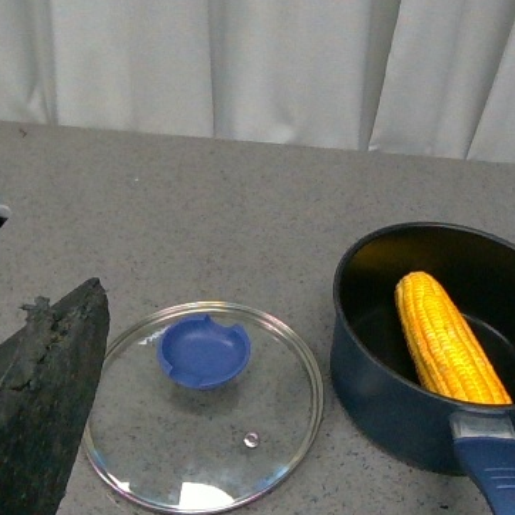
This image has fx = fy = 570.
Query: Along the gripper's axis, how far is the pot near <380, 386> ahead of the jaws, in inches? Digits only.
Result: 6.4
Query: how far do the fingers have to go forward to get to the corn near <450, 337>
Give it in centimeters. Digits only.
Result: 20.5
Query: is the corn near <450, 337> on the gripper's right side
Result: Yes.
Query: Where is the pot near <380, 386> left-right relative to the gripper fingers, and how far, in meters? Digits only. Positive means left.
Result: -0.046
